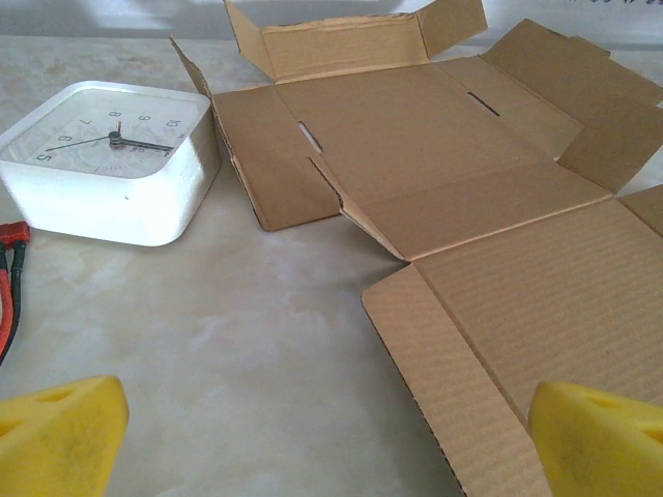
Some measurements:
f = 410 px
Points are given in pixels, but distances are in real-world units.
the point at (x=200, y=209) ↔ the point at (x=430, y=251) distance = 5.0 inches
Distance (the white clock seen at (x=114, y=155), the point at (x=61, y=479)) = 6.3 inches
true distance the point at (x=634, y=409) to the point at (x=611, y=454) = 0.5 inches
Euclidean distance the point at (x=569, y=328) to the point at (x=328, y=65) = 10.6 inches
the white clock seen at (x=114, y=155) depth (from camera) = 7.7 inches
